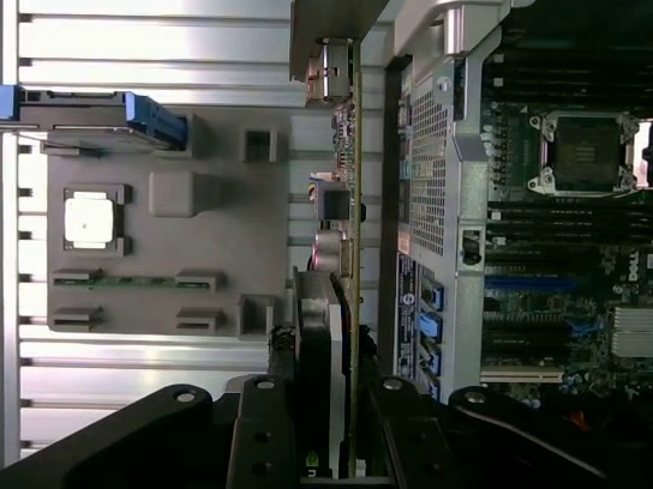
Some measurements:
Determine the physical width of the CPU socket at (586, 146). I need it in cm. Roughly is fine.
8 cm
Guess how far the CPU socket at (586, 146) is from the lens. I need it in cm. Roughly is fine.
41 cm
